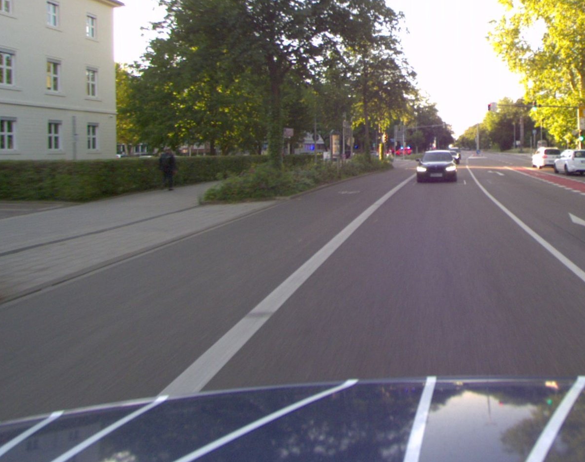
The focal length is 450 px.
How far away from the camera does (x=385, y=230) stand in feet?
30.2

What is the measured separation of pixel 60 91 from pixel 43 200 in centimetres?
2111

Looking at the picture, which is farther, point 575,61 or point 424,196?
point 575,61

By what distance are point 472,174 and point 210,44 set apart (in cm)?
1572

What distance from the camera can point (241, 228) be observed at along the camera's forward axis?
10940 mm

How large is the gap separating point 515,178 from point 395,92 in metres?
11.8

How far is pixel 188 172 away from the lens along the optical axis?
22451 millimetres

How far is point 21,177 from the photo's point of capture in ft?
57.0

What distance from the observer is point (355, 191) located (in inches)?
714

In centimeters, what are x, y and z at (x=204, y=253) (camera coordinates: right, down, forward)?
(-134, 34, 867)

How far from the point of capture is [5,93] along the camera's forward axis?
3217 cm

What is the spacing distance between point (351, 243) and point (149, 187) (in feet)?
45.2

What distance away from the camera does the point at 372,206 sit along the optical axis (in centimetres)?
1307

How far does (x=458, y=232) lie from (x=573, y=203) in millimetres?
5720

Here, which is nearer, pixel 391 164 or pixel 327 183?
pixel 327 183

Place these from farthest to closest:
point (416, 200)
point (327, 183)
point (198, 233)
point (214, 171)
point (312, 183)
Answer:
point (214, 171) → point (327, 183) → point (312, 183) → point (416, 200) → point (198, 233)

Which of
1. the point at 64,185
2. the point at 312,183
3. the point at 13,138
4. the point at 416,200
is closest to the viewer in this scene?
the point at 416,200

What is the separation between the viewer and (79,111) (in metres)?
36.9

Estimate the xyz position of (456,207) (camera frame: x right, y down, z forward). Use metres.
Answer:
(4.45, -0.53, 11.64)

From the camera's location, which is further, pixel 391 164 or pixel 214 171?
pixel 391 164

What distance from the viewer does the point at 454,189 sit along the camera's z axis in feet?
53.9

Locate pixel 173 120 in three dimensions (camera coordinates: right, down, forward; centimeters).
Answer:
(-661, -672, 2937)

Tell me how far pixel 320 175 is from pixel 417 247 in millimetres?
16276
